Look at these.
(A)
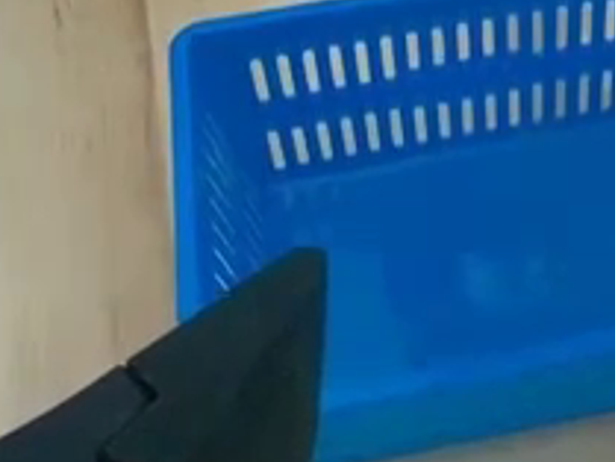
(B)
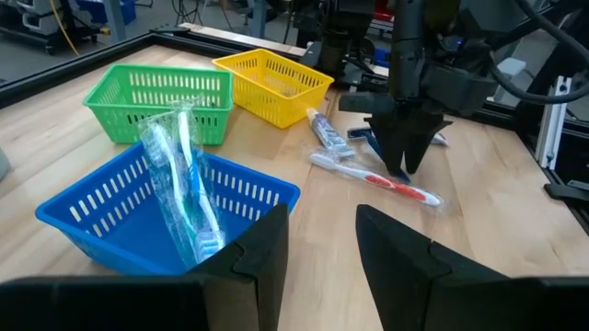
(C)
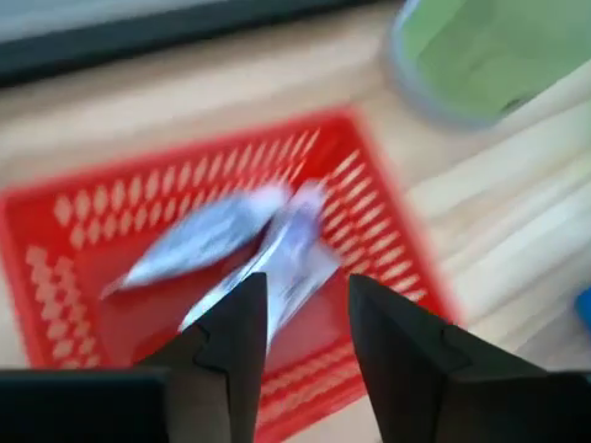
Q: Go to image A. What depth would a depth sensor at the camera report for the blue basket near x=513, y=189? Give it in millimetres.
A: About 272 millimetres
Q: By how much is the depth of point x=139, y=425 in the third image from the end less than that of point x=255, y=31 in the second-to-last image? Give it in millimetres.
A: 2223 millimetres
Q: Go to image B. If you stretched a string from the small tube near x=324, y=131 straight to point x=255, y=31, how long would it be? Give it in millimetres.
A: About 2160 millimetres
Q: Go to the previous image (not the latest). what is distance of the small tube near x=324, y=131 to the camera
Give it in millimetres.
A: About 413 millimetres
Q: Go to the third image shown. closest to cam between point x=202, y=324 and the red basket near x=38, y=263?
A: Point x=202, y=324
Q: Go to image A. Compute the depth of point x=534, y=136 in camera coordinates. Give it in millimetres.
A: About 280 millimetres
